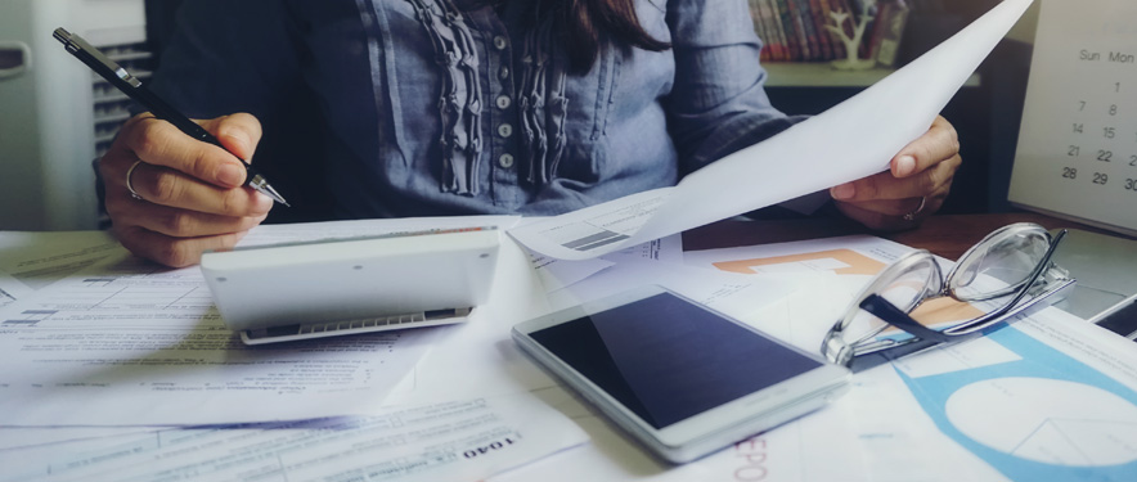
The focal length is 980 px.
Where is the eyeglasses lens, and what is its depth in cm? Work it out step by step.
Position in the image: (998, 265)
Opposite edges: (951, 293), (1047, 235)
Size in pixels = sqrt((1047 - 951)^2 + (293 - 235)^2) = 112 px
Actual size ≈ 6.0 cm
Depth = focal length * actual size / size in pixels = 980 * 6.0 / 112 = 52.5 cm
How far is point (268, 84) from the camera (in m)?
0.78
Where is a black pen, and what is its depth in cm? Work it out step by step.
Position in the image: (154, 103)
Opposite edges: (57, 31), (286, 203)
Size in pixels = sqrt((286 - 57)^2 + (203 - 31)^2) = 286 px
Actual size ≈ 15.5 cm
Depth = focal length * actual size / size in pixels = 980 * 15.5 / 286 = 53.1 cm
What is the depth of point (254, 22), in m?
0.74
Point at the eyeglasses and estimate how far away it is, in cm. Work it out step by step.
Position in the image: (970, 282)
Opposite edges: (821, 348), (1065, 233)
Size in pixels = sqrt((1065 - 821)^2 + (348 - 233)^2) = 270 px
Actual size ≈ 13.5 cm
Depth = focal length * actual size / size in pixels = 980 * 13.5 / 270 = 49.0 cm
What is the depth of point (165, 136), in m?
0.55
